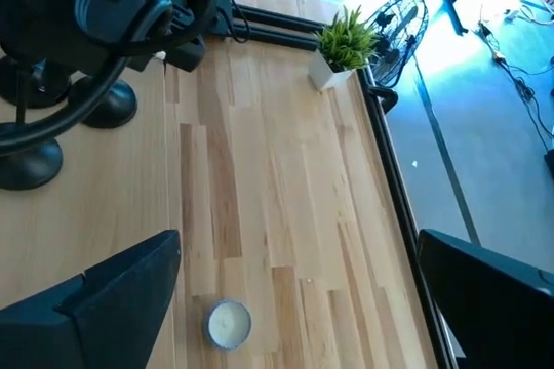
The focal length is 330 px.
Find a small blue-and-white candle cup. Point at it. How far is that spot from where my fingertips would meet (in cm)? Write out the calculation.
Where the fingertips would meet: pixel (306, 240), depth ≈ 10.9 cm
Small blue-and-white candle cup: pixel (228, 323), depth ≈ 44.1 cm
Ahead = object depth − fingertip depth = 44.1 − 10.9 = 33.2 cm
Right of the fingertips ≈ -7.2 cm
Down from the fingertips ≈ 16.7 cm
Distance = √(ahead² + right² + down²) = √(33.2² + (-7.2)² + 16.7²) = 37.9 cm
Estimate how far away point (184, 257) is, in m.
0.479
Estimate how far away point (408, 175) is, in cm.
195.2
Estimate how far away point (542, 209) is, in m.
2.301
